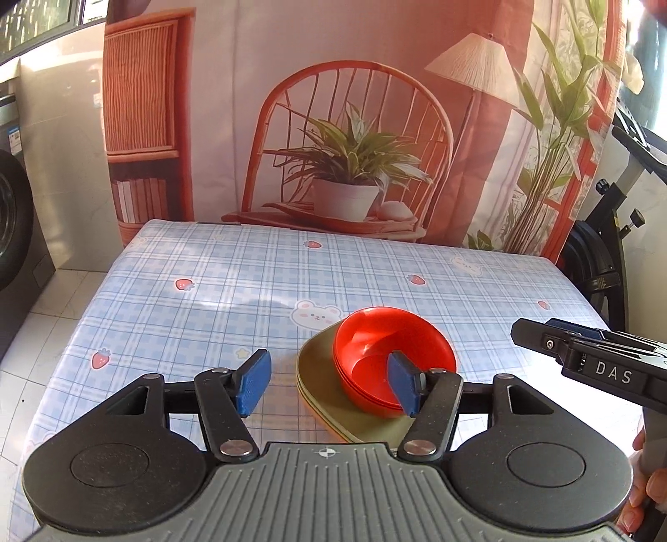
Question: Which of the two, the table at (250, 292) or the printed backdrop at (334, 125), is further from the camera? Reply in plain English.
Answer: The printed backdrop lies farther out.

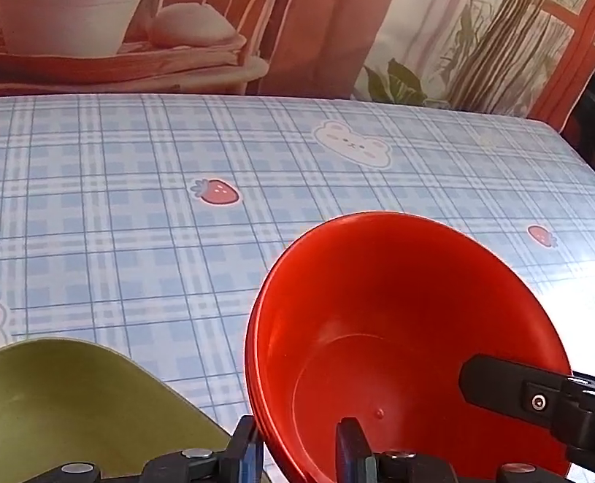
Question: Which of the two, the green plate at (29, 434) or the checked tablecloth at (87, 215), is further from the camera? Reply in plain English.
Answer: The checked tablecloth lies farther out.

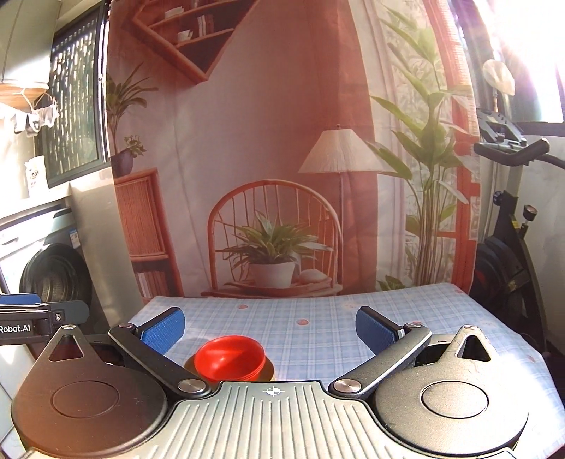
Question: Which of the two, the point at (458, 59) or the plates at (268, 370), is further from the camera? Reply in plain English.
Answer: The point at (458, 59) lies farther out.

